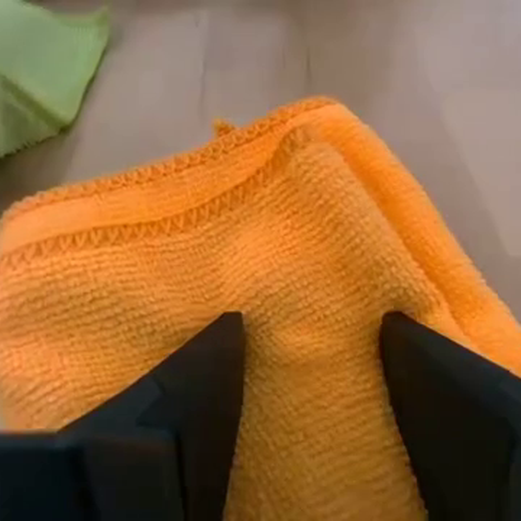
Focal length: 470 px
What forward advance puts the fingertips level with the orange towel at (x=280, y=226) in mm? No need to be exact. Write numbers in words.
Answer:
fifteen millimetres
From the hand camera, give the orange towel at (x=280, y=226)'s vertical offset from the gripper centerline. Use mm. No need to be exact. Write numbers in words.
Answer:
twenty-three millimetres up
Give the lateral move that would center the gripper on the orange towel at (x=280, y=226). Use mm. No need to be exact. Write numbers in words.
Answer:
ten millimetres to the left
